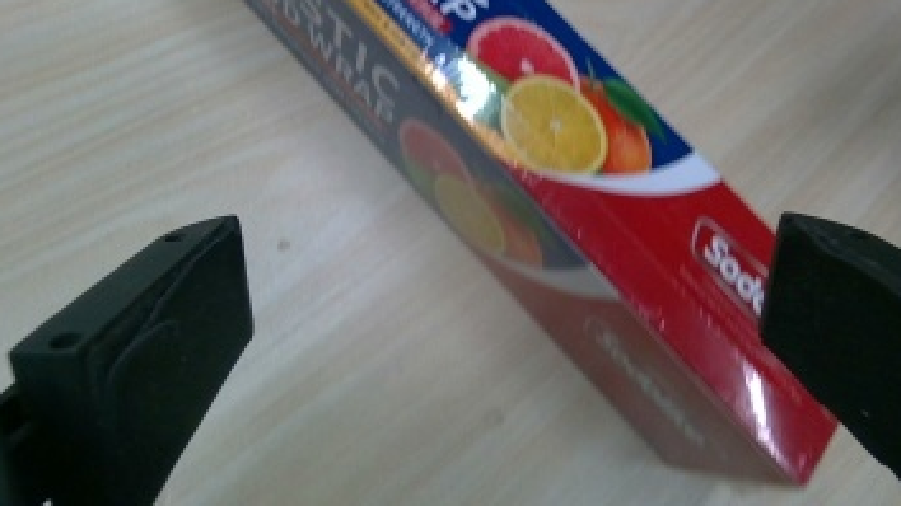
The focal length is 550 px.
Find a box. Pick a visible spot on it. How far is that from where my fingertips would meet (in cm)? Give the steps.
Where the fingertips would meet: pixel (497, 237), depth ≈ 11.4 cm
Box: pixel (586, 204), depth ≈ 14.3 cm
Forward = object depth - fingertip depth = 14.3 - 11.4 = 2.9 cm
Right of the fingertips ≈ 2.6 cm
Down from the fingertips ≈ -0.7 cm
Straight-line distance = √(forward² + right² + down²) = √(2.9² + 2.6² + (-0.7)²) = 4.0 cm
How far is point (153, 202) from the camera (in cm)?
16.7
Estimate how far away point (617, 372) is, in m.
0.163
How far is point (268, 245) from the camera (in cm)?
17.1
